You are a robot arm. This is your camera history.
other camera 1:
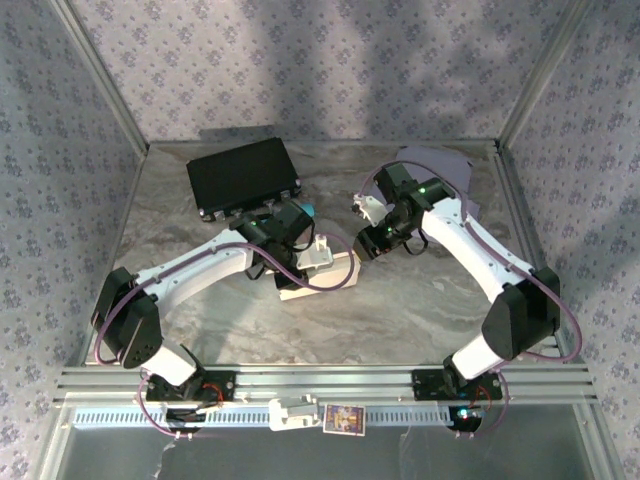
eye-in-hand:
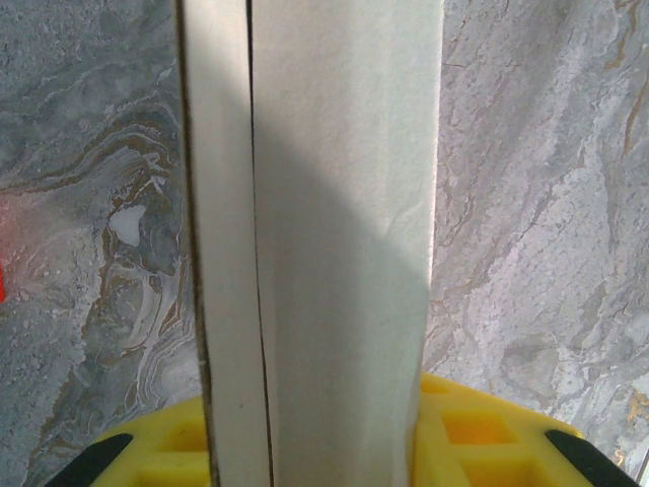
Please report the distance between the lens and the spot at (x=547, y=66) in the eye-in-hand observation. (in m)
0.183 meters
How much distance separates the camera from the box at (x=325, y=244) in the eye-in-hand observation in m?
0.059 meters
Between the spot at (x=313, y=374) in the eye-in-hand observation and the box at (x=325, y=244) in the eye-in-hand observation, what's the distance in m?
0.021 meters
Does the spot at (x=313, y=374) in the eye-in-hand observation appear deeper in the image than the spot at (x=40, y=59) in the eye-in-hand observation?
no
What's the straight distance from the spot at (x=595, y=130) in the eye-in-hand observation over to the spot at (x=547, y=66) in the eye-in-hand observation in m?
0.038 meters
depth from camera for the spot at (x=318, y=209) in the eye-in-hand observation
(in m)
0.058 meters
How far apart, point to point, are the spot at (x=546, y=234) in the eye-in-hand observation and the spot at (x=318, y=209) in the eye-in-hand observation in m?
0.173 meters
